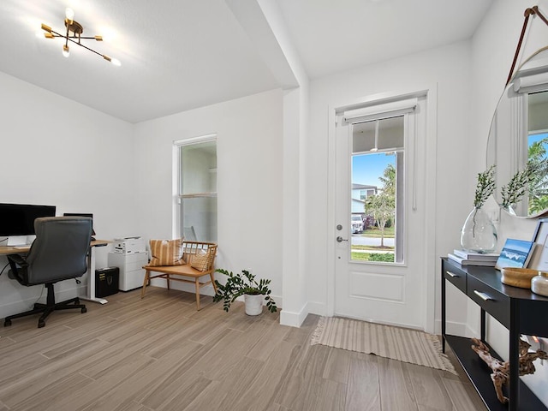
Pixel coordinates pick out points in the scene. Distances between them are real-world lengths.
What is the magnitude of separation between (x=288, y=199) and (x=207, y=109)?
2078 millimetres

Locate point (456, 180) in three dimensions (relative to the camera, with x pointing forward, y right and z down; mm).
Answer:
(2078, 1683, -233)

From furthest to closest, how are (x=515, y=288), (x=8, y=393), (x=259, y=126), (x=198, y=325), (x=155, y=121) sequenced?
(x=155, y=121) > (x=259, y=126) > (x=198, y=325) > (x=8, y=393) > (x=515, y=288)

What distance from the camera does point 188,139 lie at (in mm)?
3559

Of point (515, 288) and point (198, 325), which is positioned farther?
point (198, 325)

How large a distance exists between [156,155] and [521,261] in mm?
4379

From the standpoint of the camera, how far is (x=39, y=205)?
9.44 feet

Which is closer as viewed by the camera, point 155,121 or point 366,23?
point 366,23

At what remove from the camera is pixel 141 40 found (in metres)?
2.11

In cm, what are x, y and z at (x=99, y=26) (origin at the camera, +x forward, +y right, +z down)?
(195, -151, -155)

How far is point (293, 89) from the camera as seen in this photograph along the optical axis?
238cm

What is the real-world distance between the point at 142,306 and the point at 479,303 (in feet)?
10.9

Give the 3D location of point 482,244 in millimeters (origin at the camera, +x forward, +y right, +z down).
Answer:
(1557, 1438, 269)

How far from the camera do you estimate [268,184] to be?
2922 mm

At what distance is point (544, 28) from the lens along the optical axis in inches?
49.9

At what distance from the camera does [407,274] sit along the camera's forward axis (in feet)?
7.45

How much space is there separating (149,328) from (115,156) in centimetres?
287

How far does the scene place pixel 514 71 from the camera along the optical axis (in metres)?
1.47

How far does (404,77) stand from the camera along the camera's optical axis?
2256 millimetres

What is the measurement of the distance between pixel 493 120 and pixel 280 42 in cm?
170

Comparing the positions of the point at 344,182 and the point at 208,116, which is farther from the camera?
the point at 208,116

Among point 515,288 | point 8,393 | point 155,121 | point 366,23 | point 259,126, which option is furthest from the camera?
point 155,121

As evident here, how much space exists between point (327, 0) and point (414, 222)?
206 cm
